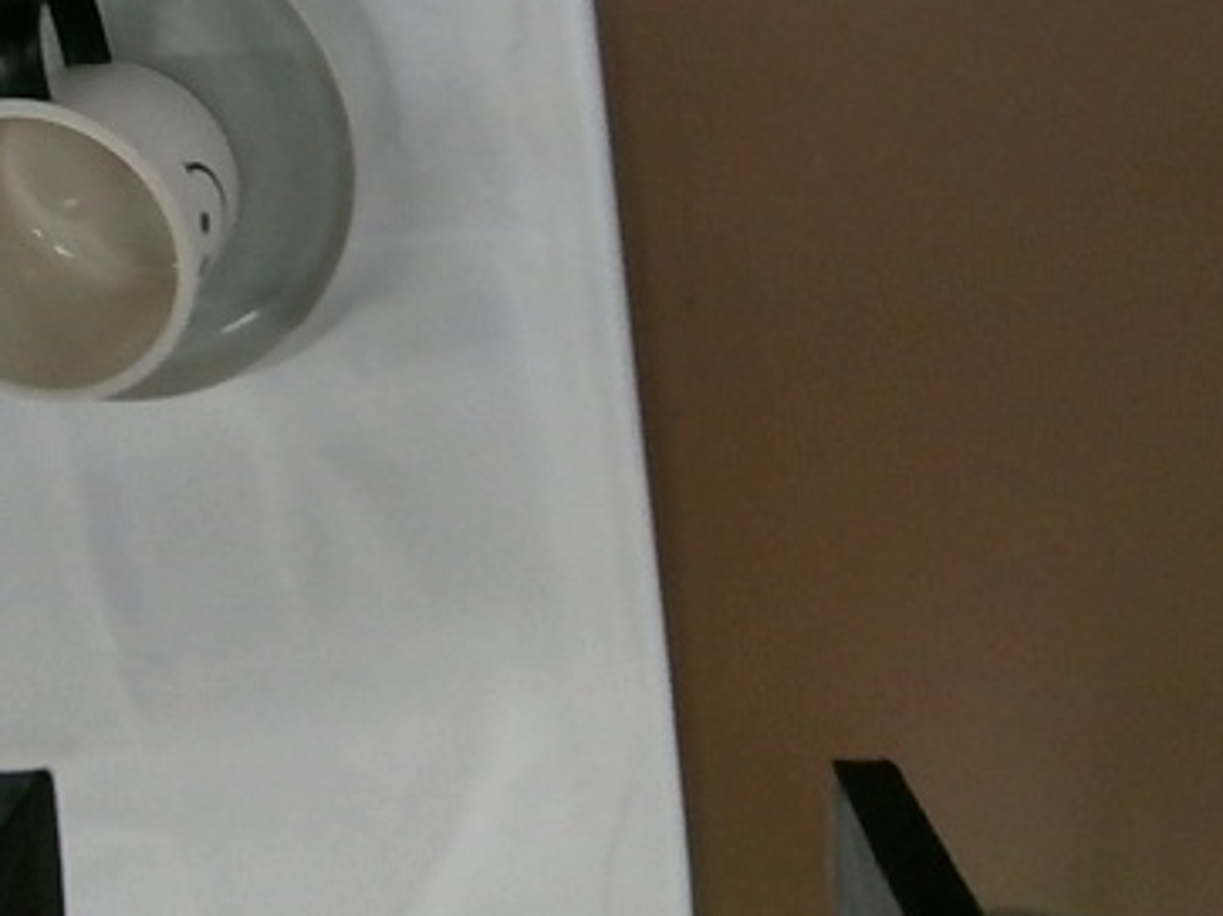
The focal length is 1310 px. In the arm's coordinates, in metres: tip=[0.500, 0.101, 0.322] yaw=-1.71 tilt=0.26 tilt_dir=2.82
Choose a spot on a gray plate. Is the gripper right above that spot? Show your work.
Gray plate: pixel (288, 140)
Spot straight below the gripper: (535, 151)
Gap right in the image ~ -0.086 m
Gap up in the image ~ 0.006 m
Image right, in the arm's axes = (cos(yaw), sin(yaw)) = (cos(-1.71), sin(-1.71)) = (-0.139, -0.990)
Image up, in the arm's axes = (-sin(yaw), cos(yaw)) = (0.990, -0.139)
Move = gap right * image right + gap up * image up = -0.086 * (-0.139, -0.990) + 0.006 * (0.990, -0.139) = (0.018, 0.084) m
Goal = tip + move = (0.500, 0.101) + (0.018, 0.084) = (0.518, 0.185) m
Distance to move = sqrt(0.018**2 + 0.084**2) = 0.086 m
Lined up (within 0.02 m)? 0.086 >= 0.02, so no
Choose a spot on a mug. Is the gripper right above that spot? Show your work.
Mug: pixel (52, 241)
Spot straight below the gripper: (535, 151)
Gap right in the image ~ -0.175 m
Gap up in the image ~ -0.033 m
Image right, in the arm's axes = (cos(yaw), sin(yaw)) = (cos(-1.71), sin(-1.71)) = (-0.139, -0.990)
Image up, in the arm's axes = (-sin(yaw), cos(yaw)) = (0.990, -0.139)
Move = gap right * image right + gap up * image up = -0.175 * (-0.139, -0.990) + (-0.033) * (0.990, -0.139) = (-0.008, 0.178) m
Goal = tip + move = (0.500, 0.101) + (-0.008, 0.178) = (0.492, 0.279) m
Distance to move = sqrt((-0.008)**2 + 0.178**2) = 0.178 m
Lined up (within 0.02 m)? 0.178 >= 0.02, so no
